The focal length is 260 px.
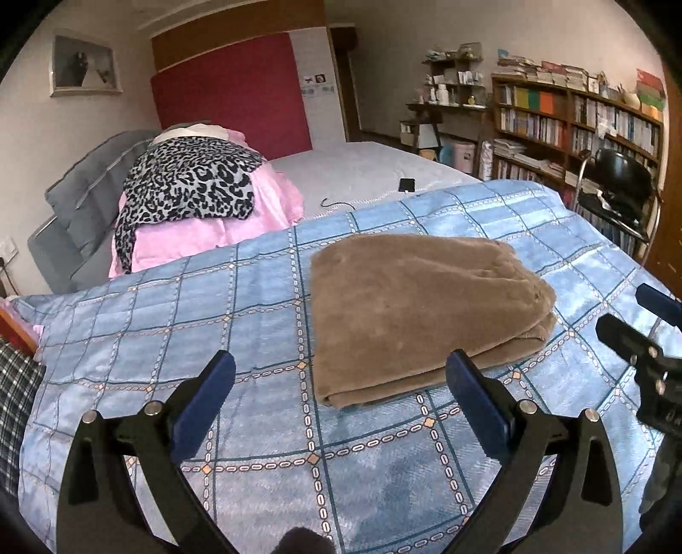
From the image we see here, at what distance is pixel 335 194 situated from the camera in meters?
1.281

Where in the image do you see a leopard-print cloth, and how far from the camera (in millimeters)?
(192, 192), 768 millimeters

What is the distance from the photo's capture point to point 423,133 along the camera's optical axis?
296.5 centimetres

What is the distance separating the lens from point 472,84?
1.945m

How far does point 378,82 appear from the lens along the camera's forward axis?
11.943 feet

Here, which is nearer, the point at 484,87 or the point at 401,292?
the point at 401,292

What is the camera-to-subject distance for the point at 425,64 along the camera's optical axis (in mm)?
2393

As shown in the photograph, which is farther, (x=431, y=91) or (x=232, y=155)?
(x=431, y=91)

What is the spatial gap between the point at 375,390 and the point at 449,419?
3.73 inches

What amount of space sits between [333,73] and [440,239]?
3.897 metres

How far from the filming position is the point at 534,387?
0.769 ft

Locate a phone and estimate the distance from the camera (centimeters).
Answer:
(407, 184), 124.2 centimeters

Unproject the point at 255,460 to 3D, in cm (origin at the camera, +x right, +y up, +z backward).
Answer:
(-9.2, -20.2, -23.0)

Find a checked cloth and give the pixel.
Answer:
(17, 405)

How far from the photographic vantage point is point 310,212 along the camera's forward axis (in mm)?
1134

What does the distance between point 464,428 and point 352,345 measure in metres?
0.160

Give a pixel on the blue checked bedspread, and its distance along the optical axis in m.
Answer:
(213, 307), 0.436 m

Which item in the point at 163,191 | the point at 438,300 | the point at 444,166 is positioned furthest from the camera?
the point at 444,166

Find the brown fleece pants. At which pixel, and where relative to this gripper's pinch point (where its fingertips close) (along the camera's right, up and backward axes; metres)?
[422,311], offset (0.094, -0.001, -0.145)

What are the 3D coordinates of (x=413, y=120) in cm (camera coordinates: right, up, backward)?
(104.8, 219.1, -303.7)

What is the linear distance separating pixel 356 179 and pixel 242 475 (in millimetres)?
1481

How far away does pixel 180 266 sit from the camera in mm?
514
